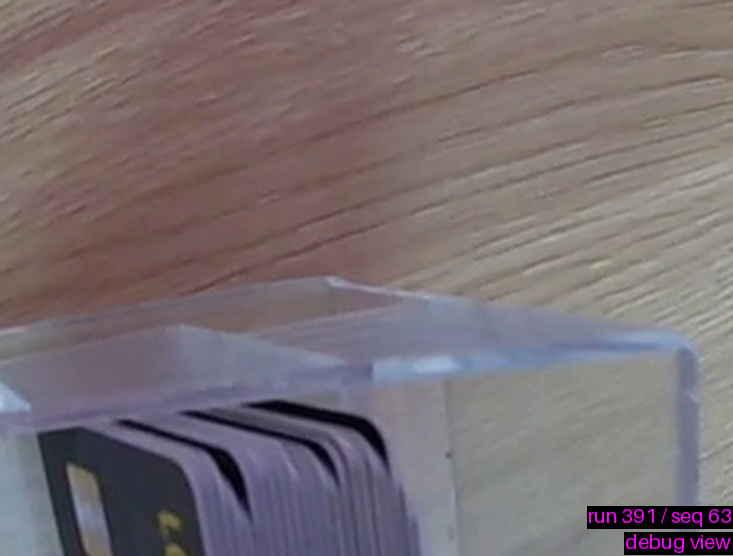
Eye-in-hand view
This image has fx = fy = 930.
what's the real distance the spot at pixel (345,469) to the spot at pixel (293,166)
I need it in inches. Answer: 3.0
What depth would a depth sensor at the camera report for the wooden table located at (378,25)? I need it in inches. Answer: 5.6
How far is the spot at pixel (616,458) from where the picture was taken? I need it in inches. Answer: 6.3
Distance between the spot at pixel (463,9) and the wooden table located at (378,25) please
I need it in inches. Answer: 0.6
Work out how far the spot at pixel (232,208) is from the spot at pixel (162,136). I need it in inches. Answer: 0.6
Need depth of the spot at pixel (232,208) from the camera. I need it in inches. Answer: 5.5
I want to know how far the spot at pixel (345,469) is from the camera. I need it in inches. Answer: 2.9
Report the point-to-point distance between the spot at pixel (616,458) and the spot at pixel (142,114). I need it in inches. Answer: 4.0
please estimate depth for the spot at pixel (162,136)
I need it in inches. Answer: 5.4
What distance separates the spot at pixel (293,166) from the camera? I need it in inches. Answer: 5.6
